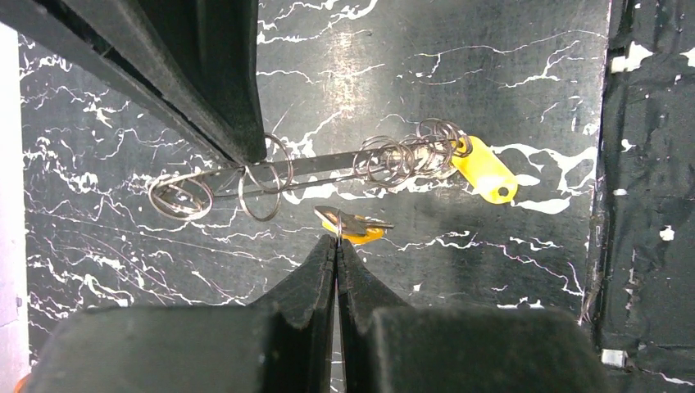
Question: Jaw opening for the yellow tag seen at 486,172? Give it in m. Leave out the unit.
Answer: 0.02

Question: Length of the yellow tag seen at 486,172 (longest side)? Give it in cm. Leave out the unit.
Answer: 4

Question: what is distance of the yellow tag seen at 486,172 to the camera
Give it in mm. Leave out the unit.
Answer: 218

